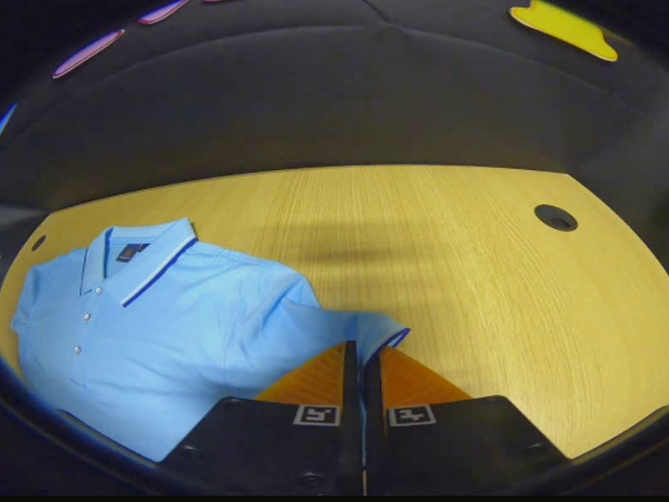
depth from camera for the desk near (492, 285)
(Unit: centimeters) No need to be exact. Digits only.
16
Looking at this photo, what's the depth of pixel (470, 251), in centimeters? No need to be exact. Digits only.
19
Which one is closer to the lens, pixel (329, 95) or pixel (459, 323), in this image?
pixel (459, 323)
what is distance of pixel (204, 112) to the camera
(Unit: centimeters) No need to be exact. Digits only.
23
Work out how far pixel (476, 90) is from the camera's viewpoint. (Unit: centimeters) No need to be exact. Digits only.
19
